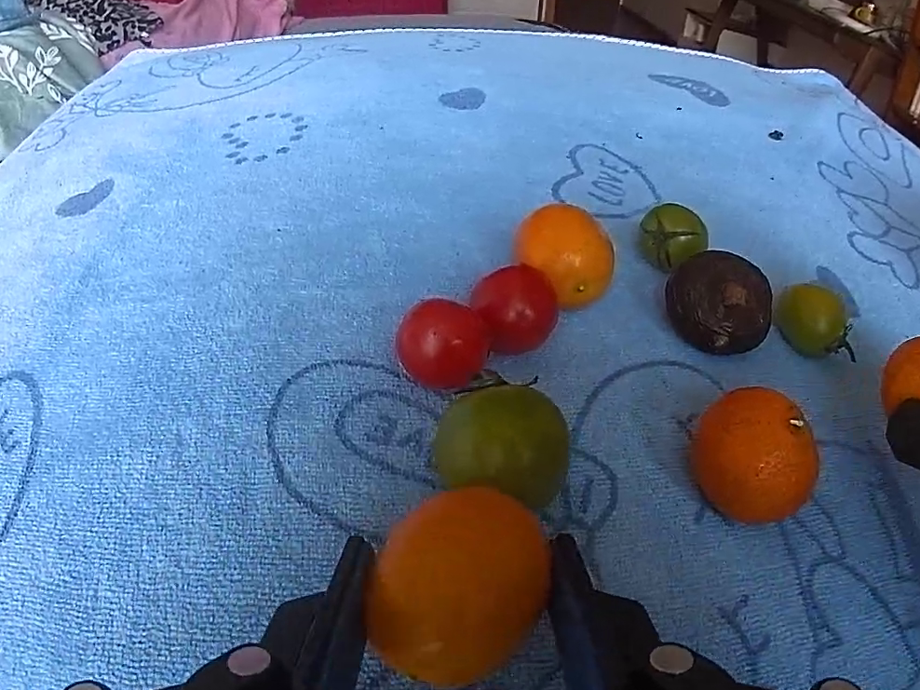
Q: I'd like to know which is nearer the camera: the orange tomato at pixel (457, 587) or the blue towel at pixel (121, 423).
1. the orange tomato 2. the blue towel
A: 1
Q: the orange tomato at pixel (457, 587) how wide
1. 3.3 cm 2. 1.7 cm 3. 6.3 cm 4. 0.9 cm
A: 1
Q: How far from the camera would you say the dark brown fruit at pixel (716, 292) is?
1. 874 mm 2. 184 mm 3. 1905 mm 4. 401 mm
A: 2
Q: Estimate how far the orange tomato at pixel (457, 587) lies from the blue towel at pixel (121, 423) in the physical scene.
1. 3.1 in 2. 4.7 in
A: 2
